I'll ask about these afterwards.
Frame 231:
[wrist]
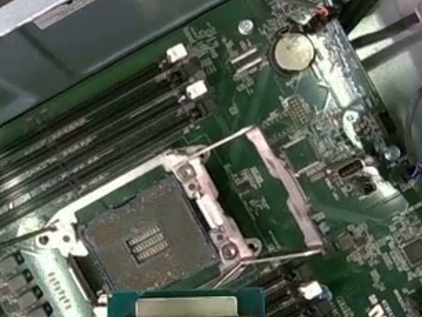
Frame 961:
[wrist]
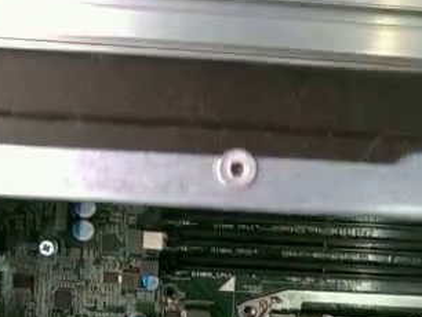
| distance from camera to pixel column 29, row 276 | 0.210 m |
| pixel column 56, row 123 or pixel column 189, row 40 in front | Pixel column 56, row 123 |
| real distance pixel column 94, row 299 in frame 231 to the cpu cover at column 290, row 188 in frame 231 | 0.118 m |
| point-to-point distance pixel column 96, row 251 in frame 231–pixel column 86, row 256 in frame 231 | 0.006 m |
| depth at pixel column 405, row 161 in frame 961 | 0.072 m |
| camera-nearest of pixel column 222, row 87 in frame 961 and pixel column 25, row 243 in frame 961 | Pixel column 222, row 87 in frame 961 |
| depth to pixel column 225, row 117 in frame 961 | 0.068 m |
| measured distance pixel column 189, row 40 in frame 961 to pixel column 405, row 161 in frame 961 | 0.181 m |
